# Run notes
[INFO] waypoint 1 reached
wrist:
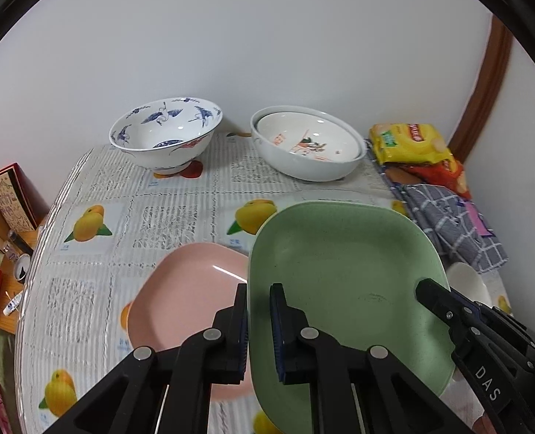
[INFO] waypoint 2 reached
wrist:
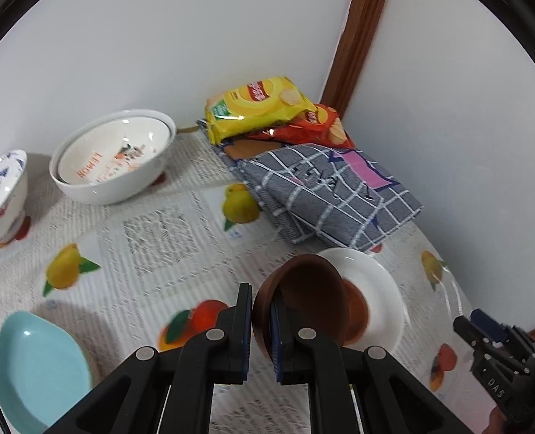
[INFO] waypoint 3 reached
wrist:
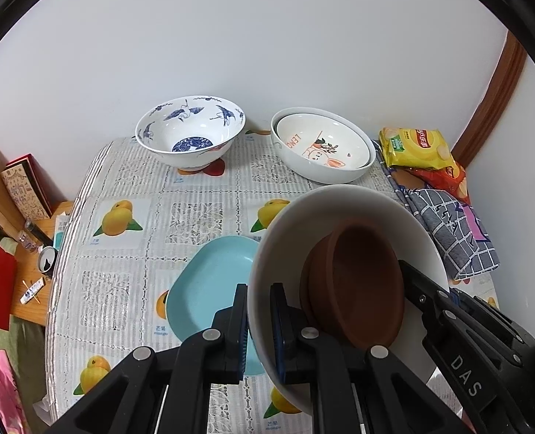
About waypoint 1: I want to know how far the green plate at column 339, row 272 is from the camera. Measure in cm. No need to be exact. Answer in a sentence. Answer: The camera is separated from the green plate at column 339, row 272 by 15 cm.
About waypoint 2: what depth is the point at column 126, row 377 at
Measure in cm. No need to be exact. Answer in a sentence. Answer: Relative to the camera, the point at column 126, row 377 sits at a depth of 5 cm.
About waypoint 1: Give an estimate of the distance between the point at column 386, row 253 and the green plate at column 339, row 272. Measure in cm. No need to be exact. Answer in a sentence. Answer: The direct distance between the point at column 386, row 253 and the green plate at column 339, row 272 works out to 4 cm.
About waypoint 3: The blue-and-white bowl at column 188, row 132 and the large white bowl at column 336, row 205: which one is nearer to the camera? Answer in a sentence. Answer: Comparing the blue-and-white bowl at column 188, row 132 and the large white bowl at column 336, row 205, the smaller distance from the camera belongs to the large white bowl.
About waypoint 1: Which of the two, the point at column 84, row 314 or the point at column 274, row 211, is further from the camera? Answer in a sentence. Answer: Seen from the camera, of the point at column 84, row 314 and the point at column 274, row 211 the further one is the point at column 274, row 211.
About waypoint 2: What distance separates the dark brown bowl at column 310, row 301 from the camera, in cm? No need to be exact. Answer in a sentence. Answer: The camera depth at the dark brown bowl at column 310, row 301 is 13 cm.
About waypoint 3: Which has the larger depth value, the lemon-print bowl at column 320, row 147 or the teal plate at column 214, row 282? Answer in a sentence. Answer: Of the pair the lemon-print bowl at column 320, row 147 and the teal plate at column 214, row 282, the one farther out is the lemon-print bowl.
